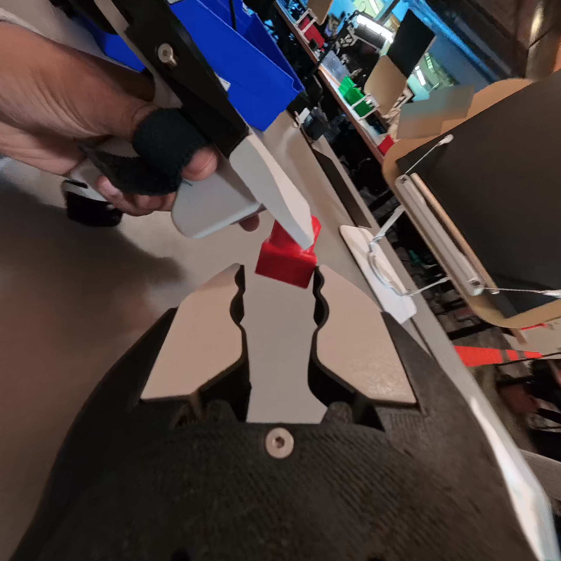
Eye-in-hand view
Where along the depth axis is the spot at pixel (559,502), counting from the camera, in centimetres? Roughly 242.2 cm.
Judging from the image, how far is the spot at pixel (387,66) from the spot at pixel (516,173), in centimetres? Roughly 192.2 cm.
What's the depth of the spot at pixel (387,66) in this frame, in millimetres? Roughly 1647 mm.
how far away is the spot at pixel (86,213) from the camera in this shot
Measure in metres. Roughly 0.160 m.
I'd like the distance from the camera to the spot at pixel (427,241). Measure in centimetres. Roughly 37.4 cm.
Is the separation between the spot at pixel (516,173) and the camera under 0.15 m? Nope.
